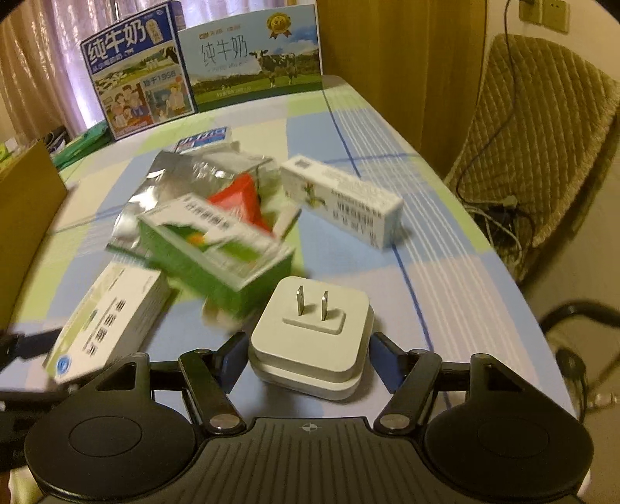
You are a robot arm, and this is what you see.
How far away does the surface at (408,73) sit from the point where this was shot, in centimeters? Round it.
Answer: 63 cm.
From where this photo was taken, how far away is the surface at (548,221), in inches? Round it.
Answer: 18 in.
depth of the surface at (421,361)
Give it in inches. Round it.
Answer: 3 in.
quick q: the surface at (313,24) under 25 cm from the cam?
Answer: No.
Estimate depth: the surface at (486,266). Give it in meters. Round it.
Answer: 0.21 m.
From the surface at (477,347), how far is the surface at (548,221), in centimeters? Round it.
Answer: 53 cm.
